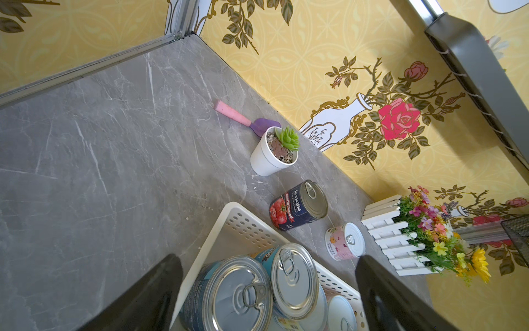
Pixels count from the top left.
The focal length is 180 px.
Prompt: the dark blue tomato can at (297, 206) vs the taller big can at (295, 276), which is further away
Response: The dark blue tomato can.

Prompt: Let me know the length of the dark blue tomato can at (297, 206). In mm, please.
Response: Approximately 124 millimetres.

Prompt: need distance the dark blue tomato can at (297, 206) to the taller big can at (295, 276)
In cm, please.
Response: Approximately 11.7 centimetres.

